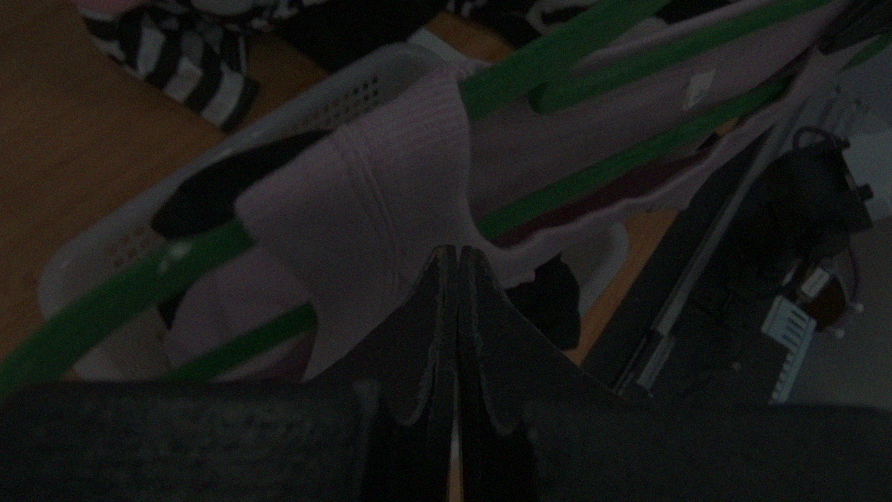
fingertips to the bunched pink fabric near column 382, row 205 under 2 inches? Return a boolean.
True
